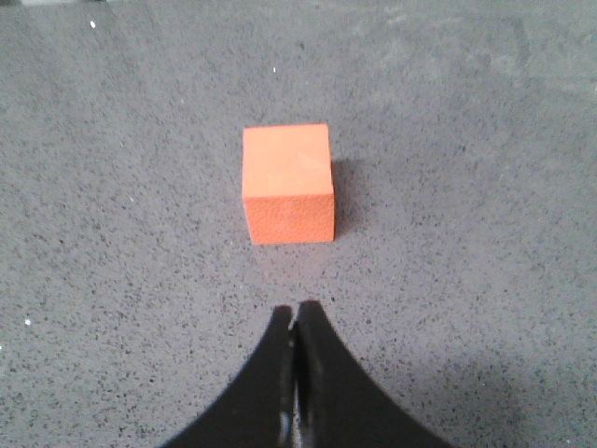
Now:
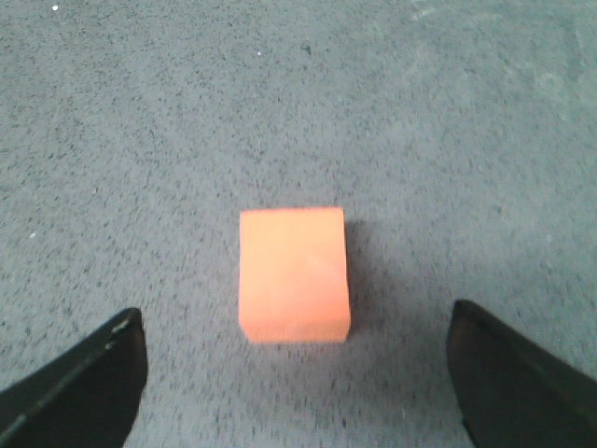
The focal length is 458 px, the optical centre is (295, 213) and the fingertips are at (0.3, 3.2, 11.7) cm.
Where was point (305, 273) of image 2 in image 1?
[297, 165]
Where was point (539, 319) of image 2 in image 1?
[501, 222]
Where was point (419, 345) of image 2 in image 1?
[397, 244]
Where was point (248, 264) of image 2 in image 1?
[250, 160]
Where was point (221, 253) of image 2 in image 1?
[228, 184]
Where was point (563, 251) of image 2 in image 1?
[520, 175]
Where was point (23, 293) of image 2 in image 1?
[59, 215]
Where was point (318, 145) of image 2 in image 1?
[310, 108]
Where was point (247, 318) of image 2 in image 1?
[248, 195]
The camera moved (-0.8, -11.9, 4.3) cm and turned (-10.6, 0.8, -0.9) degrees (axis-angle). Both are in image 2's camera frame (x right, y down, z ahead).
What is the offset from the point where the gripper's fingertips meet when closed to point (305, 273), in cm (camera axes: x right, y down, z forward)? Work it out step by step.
Match in image 1: (297, 165)
Lens distortion: small
Without the rotation = (297, 165) rotated by (10.6, -0.8, 0.9) degrees = (292, 77)
Disparity in y = 77 - 273 = -196 px
Pixels from centre = 77 - 213 = -136 px
Depth = (focal length * move down - pixels from centre * move ahead) / disparity = (458 * (-11.9) - (-136) * 4.3) / (-196) = (-5450.2 - (-584.8)) / (-196) = -4865.4 / (-196) = 24.8 cm
Right of the camera = (x - centre x) * depth / focal length = (305 - 295) * 24.8 / 458 = 0.5 cm
Down from the camera = (y - centre y) * depth / focal length = (273 - 213) * 24.8 / 458 = 3.2 cm
Offset = (right, down, depth) - fingertips = (0.5, 3.2, 24.8) - (0.3, 3.2, 11.7) = (0.2, 0.0, 13.1) cm
If I closed now, would that point be between the fingertips? no
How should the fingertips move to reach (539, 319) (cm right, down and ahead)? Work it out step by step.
Match in image 1: (501, 222)
Lens distortion: small
Without the rotation = (501, 222) rotated by (10.6, -0.8, 0.9) degrees = (496, 140)
Disparity in y = 140 - 319 = -179 px
Pixels from centre = 140 - 213 = -73 px
Depth = (focal length * move down - pixels from centre * move ahead) / disparity = (458 * (-11.9) - (-73) * 4.3) / (-179) = (-5450.2 - (-313.9)) / (-179) = -5136.3 / (-179) = 28.7 cm
Right of the camera: about 15.1 cm
Down from the camera: about 6.6 cm
Offset = (right, down, depth) - fingertips = (15.1, 6.6, 28.7) - (0.3, 3.2, 11.7) = (14.8, 3.4, 17.0) cm
If I closed now, would that point be between the fingertips? no
